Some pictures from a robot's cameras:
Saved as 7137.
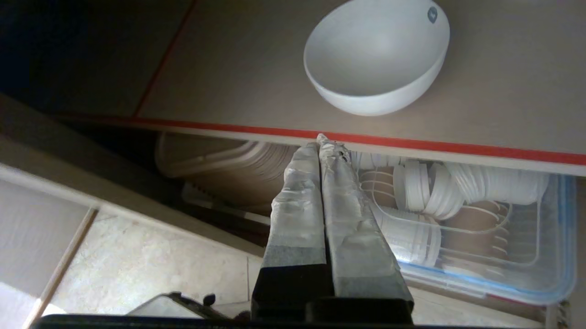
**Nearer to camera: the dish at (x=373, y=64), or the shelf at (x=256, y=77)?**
The dish

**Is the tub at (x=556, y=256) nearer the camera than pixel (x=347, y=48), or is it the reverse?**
Pixel (x=347, y=48)

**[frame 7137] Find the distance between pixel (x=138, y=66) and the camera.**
About 46.3 centimetres

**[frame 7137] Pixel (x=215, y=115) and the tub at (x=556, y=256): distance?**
About 43.9 centimetres

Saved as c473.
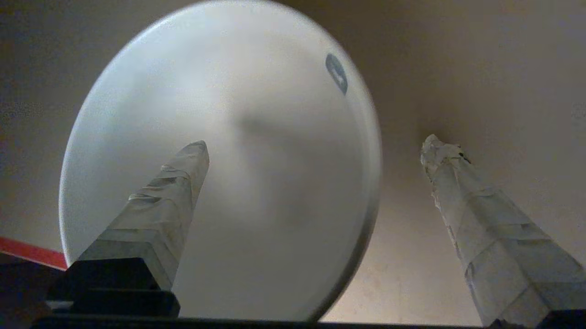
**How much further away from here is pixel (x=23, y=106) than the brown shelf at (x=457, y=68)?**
About 9.3 centimetres

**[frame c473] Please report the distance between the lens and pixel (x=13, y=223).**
About 20.9 centimetres

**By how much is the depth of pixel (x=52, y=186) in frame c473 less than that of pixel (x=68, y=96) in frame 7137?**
30.5 centimetres

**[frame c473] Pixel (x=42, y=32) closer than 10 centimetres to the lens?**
No

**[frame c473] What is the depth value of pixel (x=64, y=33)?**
About 21.9 centimetres

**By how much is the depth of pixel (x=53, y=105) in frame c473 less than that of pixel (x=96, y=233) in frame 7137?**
83.3 centimetres

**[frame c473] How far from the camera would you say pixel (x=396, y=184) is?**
About 13.3 centimetres

